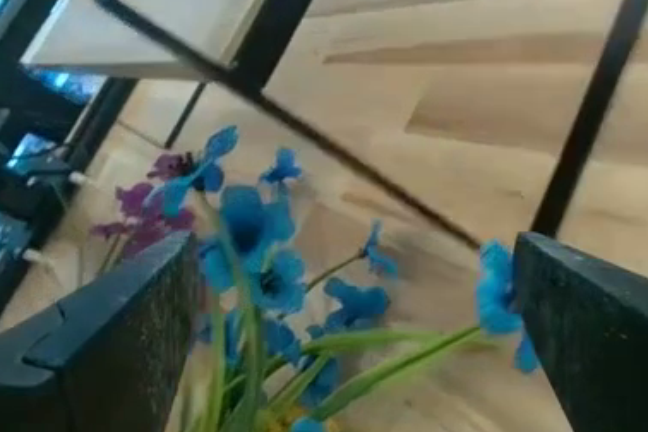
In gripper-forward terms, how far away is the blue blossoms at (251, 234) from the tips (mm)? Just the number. 85
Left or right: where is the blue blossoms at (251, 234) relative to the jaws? left
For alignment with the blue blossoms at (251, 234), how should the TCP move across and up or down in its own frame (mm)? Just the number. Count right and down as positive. -32, 43
